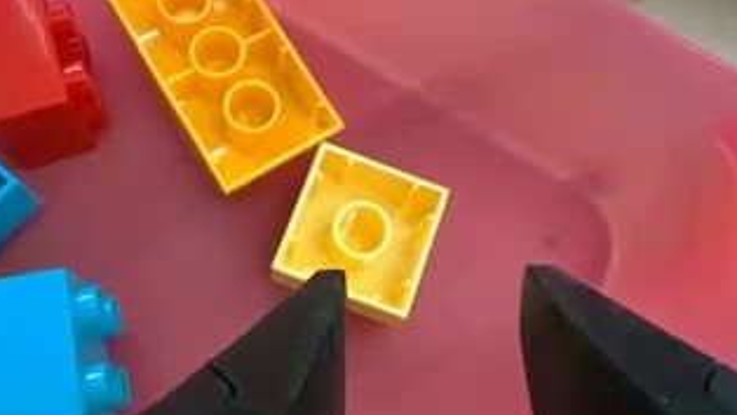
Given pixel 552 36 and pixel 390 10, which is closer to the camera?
pixel 552 36

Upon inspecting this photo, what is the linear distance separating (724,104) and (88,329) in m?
0.140

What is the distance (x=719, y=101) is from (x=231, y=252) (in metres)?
0.118

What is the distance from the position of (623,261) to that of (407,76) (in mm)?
77

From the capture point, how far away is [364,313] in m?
0.178

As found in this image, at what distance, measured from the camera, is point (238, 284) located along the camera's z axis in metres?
0.192

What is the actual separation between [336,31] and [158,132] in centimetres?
5.6

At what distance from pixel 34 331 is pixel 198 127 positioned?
5.7 cm

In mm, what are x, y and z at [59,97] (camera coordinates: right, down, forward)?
(-68, -24, 166)

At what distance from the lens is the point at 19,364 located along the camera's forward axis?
0.151 metres

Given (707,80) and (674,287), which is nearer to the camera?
(707,80)

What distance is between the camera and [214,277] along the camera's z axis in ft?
0.630

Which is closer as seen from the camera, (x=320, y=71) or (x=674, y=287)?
(x=674, y=287)

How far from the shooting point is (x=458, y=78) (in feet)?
0.660

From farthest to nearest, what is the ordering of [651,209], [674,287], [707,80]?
1. [651,209]
2. [674,287]
3. [707,80]

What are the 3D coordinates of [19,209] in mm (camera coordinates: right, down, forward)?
(-82, 0, 178)

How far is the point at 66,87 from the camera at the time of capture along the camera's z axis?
16.9 centimetres

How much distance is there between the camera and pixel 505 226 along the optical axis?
205 millimetres

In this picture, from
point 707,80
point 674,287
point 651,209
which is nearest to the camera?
point 707,80

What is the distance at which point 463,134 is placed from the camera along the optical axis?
0.689ft

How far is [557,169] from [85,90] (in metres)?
0.124

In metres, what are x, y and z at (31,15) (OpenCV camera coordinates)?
(-0.076, -0.044, 0.169)

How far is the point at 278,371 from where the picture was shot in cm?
7.3
